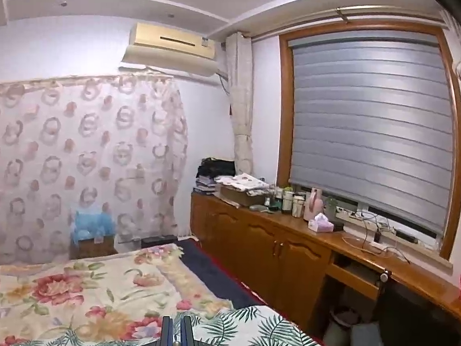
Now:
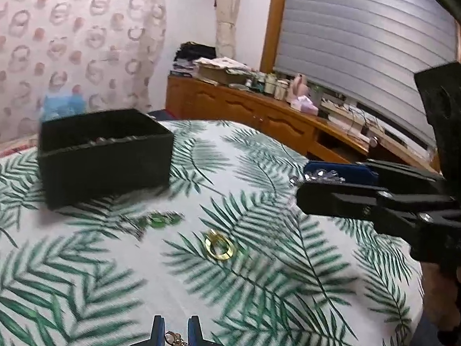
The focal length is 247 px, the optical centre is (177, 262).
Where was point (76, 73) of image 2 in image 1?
[105, 191]
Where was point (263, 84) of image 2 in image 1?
[281, 200]
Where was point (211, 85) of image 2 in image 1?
[232, 207]
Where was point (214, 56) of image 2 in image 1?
[234, 172]
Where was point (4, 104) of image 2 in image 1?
[37, 215]
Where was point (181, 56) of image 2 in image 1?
[203, 173]
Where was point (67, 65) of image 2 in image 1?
[97, 182]
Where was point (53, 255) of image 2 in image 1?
out of view
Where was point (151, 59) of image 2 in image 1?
[175, 177]
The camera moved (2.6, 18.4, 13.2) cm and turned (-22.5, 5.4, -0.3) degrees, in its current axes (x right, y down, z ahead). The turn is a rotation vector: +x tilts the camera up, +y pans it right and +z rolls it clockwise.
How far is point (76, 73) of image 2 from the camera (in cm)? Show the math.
Match in image 1: (105, 191)
Lens distortion: too large to triangulate
Depth by eye ~ 142.7 cm
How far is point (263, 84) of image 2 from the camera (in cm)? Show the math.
Match in image 1: (281, 200)
Lens distortion: too large to triangulate
Depth by eye ~ 142.9 cm
